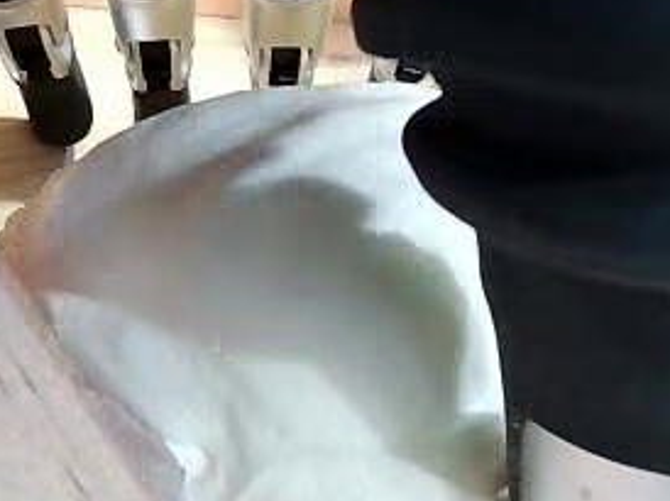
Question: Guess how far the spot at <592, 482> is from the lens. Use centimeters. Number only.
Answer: 7

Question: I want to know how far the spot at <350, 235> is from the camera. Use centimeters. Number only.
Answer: 9

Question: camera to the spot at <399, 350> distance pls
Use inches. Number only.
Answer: 3

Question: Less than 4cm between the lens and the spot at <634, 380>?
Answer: no

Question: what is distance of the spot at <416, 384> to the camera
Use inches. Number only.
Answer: 3

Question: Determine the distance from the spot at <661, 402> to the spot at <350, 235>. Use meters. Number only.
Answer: 0.04

